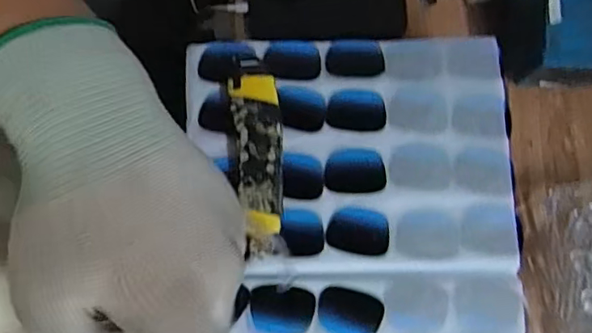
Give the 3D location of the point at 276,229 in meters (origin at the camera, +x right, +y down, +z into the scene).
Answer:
(-0.015, 0.049, 0.414)

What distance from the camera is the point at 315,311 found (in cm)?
41.0

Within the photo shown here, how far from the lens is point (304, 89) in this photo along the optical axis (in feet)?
1.470

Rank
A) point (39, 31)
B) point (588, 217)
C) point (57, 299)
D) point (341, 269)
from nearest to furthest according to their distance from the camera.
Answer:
point (57, 299) < point (39, 31) < point (341, 269) < point (588, 217)

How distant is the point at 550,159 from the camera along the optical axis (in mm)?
551

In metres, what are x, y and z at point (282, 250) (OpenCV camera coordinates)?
(-0.010, 0.066, 0.419)

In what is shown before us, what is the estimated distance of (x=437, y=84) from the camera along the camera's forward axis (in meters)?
0.452

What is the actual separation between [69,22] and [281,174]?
0.229 meters

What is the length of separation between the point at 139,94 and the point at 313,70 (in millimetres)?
245

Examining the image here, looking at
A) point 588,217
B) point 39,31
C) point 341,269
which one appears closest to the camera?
point 39,31

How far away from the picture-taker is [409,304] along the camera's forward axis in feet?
1.353

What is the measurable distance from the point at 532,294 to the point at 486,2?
12.06 inches

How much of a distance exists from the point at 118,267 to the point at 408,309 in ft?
0.915

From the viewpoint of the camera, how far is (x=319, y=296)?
1.355 feet

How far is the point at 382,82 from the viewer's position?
452 mm

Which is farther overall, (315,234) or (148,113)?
(315,234)

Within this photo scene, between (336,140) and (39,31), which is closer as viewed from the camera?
(39,31)

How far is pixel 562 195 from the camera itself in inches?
19.23

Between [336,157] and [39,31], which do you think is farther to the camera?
[336,157]

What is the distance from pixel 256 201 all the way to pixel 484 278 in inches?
7.29

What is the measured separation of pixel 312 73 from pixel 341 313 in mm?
195

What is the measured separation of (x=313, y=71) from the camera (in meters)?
0.450

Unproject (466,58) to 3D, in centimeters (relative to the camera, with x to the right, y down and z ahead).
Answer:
(14.4, -9.2, 45.8)
